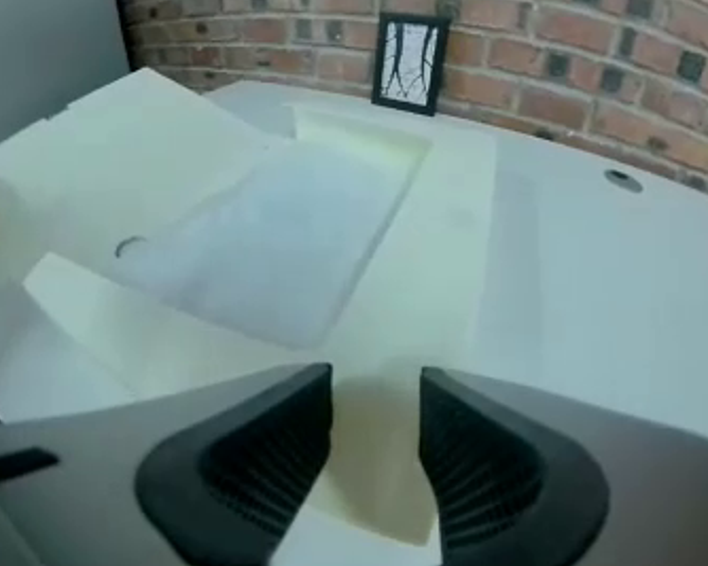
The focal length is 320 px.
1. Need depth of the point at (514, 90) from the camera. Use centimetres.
The point at (514, 90) has a depth from the camera of 39.2 cm.
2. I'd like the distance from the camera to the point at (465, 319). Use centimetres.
Looking through the camera, the point at (465, 319) is about 14.6 cm away.
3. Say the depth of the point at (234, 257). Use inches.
The estimated depth of the point at (234, 257) from the camera is 9.7 in.
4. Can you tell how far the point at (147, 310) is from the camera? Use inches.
From where the picture was taken, the point at (147, 310) is about 5.6 in away.
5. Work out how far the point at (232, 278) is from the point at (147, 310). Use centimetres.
The segment joining the point at (232, 278) and the point at (147, 310) has a length of 9.4 cm.
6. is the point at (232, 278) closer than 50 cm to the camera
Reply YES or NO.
YES
